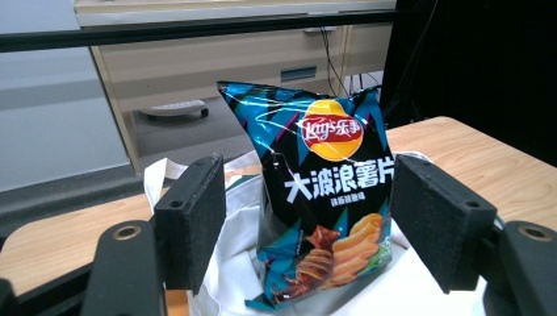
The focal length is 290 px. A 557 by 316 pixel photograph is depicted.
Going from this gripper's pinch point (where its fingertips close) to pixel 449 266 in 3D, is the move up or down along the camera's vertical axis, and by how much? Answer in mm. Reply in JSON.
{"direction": "down", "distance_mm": 20}

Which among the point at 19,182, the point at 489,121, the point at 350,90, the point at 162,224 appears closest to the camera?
the point at 162,224

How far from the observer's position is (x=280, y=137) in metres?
0.229

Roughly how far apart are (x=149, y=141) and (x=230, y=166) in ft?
4.392

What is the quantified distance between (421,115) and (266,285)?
148.2 centimetres

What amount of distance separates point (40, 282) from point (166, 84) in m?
1.072

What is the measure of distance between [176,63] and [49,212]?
0.813 metres

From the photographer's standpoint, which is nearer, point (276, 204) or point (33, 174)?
point (276, 204)

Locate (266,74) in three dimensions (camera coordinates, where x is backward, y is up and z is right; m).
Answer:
(-1.431, 0.420, -0.065)

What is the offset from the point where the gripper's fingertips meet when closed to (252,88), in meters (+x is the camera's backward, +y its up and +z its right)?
(-0.132, 0.067, -0.032)

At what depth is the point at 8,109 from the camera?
1.022 meters

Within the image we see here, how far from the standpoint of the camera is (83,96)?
110.1 centimetres

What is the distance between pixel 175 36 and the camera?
0.867 metres

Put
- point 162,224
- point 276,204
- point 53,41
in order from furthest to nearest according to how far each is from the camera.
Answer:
1. point 53,41
2. point 276,204
3. point 162,224

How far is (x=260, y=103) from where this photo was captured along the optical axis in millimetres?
235

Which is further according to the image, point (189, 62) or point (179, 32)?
point (189, 62)

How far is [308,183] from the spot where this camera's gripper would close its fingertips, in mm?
116

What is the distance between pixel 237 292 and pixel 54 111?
47.25 inches

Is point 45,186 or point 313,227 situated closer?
point 313,227

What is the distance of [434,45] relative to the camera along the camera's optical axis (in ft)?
4.260

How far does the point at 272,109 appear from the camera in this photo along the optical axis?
23.5cm

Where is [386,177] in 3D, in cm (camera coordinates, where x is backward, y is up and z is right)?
(-26.0, -1.7, 9.8)

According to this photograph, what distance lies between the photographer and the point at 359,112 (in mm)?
272

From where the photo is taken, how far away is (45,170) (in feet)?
3.934

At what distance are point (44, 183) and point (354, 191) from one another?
1467 millimetres

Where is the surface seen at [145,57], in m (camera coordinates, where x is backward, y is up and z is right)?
(-1.146, 0.407, -0.541)

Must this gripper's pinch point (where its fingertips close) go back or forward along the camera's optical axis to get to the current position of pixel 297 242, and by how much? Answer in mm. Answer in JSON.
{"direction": "forward", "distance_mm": 116}
